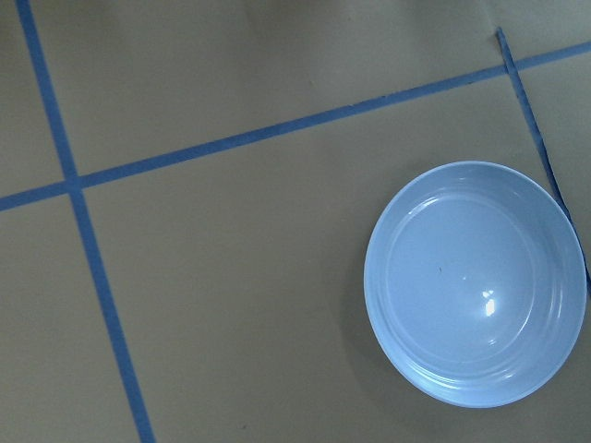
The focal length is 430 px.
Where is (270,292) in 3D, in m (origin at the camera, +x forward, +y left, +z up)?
(0.344, 0.021, -0.055)

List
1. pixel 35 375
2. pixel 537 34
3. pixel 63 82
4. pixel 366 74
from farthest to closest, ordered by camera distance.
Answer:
1. pixel 537 34
2. pixel 366 74
3. pixel 63 82
4. pixel 35 375

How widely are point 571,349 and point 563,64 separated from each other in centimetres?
27.0

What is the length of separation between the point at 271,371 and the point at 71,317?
15.5cm

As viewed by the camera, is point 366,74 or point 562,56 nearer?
point 366,74

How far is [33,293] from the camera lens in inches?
12.30

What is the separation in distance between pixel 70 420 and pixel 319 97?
1.037 ft

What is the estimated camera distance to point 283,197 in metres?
0.35

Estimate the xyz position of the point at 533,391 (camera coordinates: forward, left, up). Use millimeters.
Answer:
(354, -196, -139)

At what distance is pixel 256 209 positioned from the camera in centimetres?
34.9

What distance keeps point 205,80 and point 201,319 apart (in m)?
0.19

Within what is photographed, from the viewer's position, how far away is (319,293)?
0.35 m

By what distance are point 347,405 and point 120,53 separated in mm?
336

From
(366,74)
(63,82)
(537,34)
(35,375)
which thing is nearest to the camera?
(35,375)

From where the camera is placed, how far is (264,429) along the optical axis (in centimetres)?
33.2

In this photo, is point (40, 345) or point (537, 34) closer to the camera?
point (40, 345)

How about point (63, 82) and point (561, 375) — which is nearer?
point (63, 82)

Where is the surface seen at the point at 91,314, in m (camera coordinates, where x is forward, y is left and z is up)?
(0.318, 0.151, -0.067)

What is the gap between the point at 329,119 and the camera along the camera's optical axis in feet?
1.21

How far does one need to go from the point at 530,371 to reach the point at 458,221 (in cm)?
13.9

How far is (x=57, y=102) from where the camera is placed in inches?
12.96

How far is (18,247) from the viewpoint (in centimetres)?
31.4

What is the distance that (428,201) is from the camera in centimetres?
36.6
